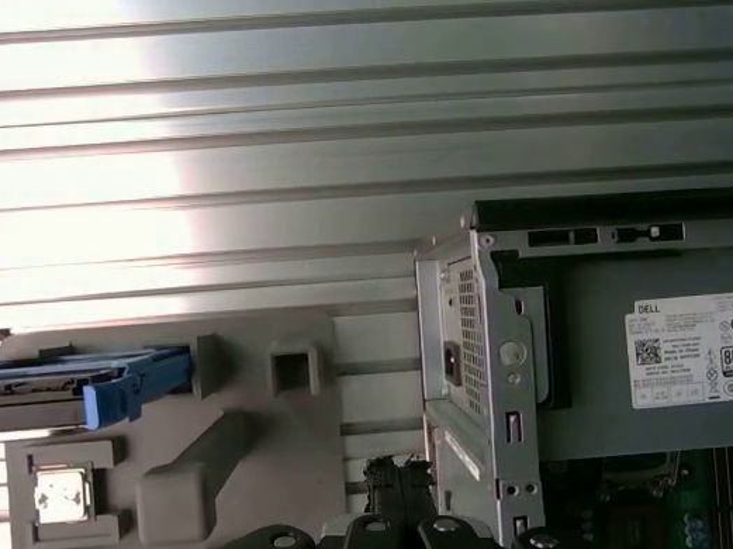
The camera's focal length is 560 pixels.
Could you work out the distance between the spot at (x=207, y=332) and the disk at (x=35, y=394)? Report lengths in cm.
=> 15.5 cm.
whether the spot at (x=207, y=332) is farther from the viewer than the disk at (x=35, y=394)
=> Yep.
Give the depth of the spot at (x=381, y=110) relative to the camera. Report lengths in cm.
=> 38.0 cm.
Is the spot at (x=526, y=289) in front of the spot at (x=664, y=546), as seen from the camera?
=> Yep.
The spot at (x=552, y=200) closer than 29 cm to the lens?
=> Yep.
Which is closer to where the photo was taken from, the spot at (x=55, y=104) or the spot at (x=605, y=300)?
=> The spot at (x=605, y=300).
